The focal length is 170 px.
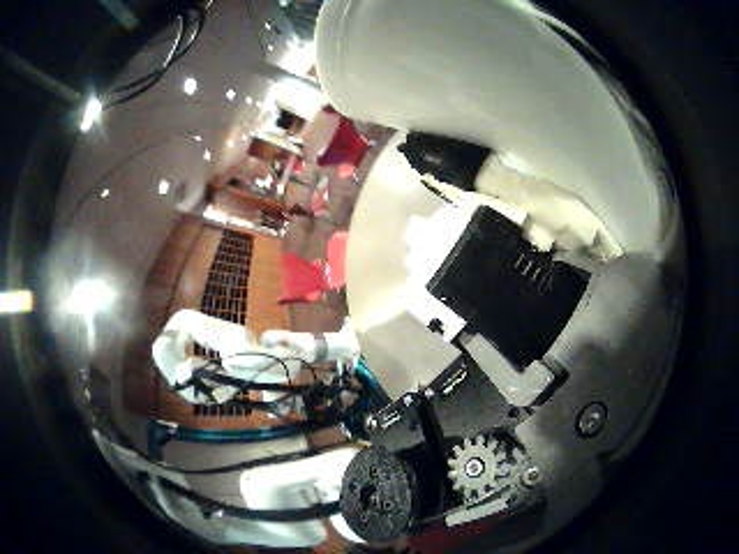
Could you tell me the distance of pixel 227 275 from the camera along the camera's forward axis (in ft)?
10.45

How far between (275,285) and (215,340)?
12.192 ft

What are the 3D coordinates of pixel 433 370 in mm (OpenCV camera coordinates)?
(136, 199, 315)

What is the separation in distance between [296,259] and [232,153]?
5816mm

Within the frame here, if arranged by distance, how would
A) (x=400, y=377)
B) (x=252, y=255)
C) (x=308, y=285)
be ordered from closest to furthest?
(x=400, y=377) → (x=308, y=285) → (x=252, y=255)

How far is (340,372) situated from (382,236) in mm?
520

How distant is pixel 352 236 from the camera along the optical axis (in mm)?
641

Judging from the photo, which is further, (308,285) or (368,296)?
(308,285)

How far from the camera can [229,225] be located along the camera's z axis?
393.0cm

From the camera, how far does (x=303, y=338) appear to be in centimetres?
52.3

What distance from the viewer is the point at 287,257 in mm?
1434

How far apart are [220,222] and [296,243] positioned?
247.1 centimetres

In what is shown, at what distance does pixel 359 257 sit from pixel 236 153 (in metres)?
6.69

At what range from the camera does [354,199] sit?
2.22 metres

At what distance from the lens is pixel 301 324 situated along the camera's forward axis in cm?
277.4

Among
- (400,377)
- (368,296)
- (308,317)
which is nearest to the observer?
(400,377)

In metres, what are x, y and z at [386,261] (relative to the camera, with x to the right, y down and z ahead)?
(0.056, -0.029, 0.478)

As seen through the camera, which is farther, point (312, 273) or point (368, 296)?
point (312, 273)

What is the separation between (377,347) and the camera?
44.7 centimetres

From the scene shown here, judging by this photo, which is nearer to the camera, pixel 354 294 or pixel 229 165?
pixel 354 294

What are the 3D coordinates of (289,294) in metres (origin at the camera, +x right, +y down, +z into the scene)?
(-0.524, 0.149, 1.142)

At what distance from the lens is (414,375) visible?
34.4 centimetres

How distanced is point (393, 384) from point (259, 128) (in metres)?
7.19
